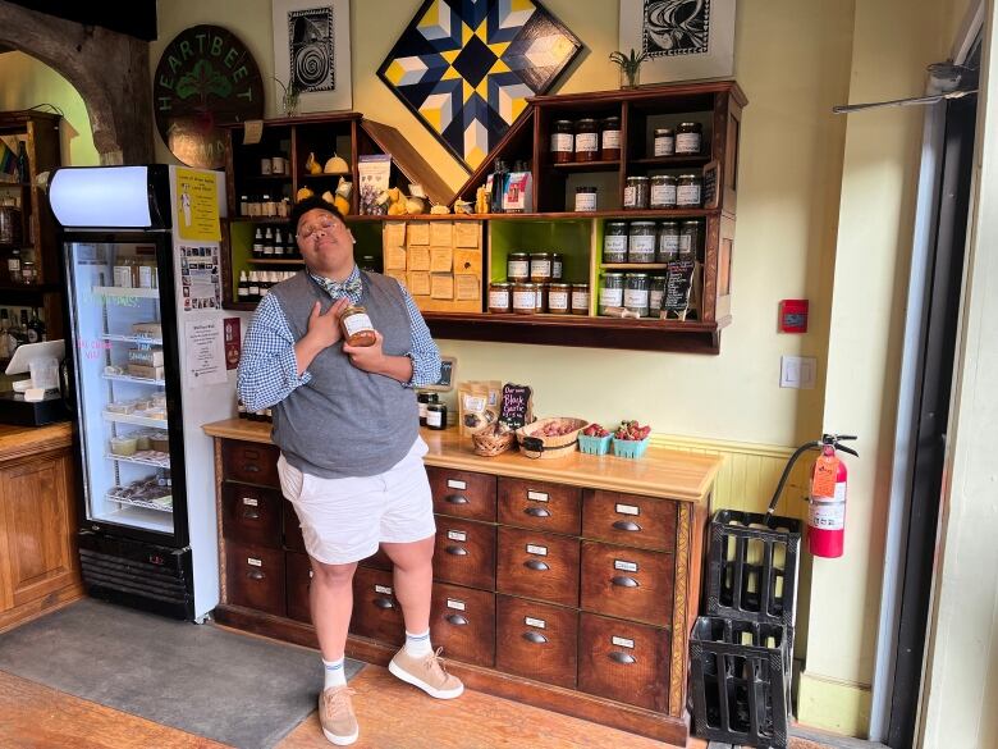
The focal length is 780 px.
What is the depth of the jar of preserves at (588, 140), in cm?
286.3
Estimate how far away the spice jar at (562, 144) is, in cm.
290.2
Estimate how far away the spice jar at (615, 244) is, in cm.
286.5
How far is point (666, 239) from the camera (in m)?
2.783
